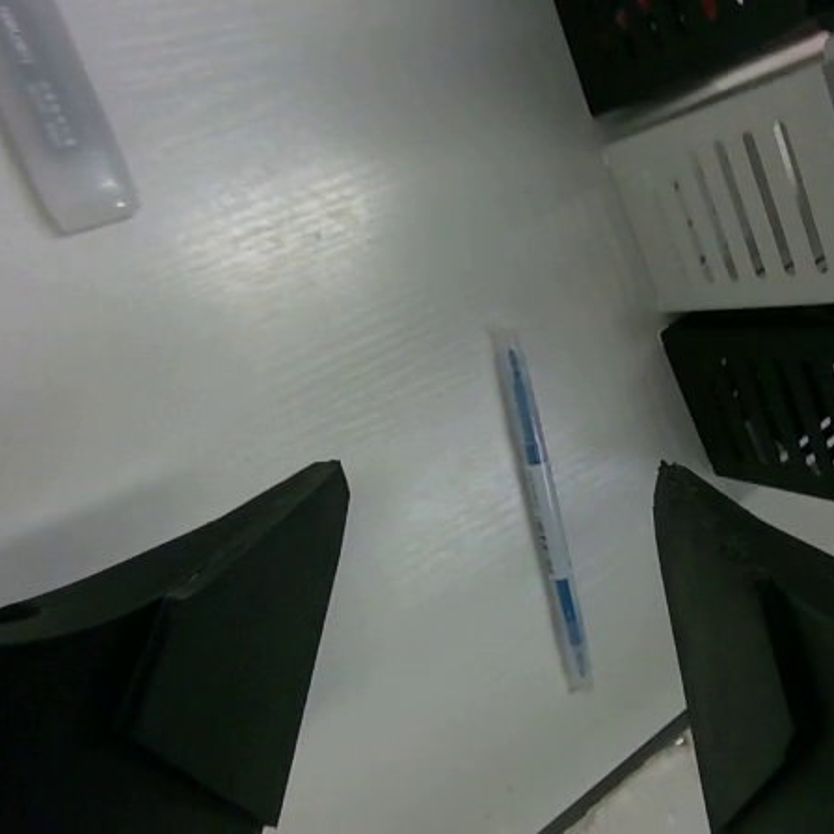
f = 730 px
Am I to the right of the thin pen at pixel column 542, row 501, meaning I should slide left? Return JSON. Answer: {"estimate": false}
